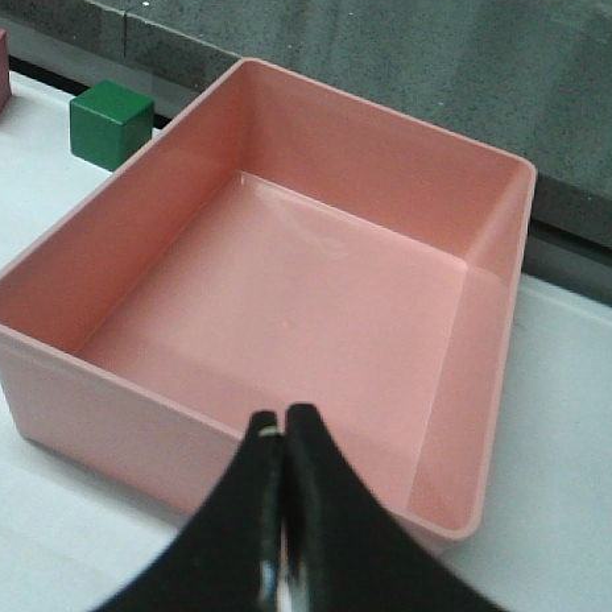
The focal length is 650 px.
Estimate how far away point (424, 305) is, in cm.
50.0
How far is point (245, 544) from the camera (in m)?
0.07
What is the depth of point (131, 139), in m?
0.53
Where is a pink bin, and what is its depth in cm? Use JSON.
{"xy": [313, 245], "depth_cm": 52.0}
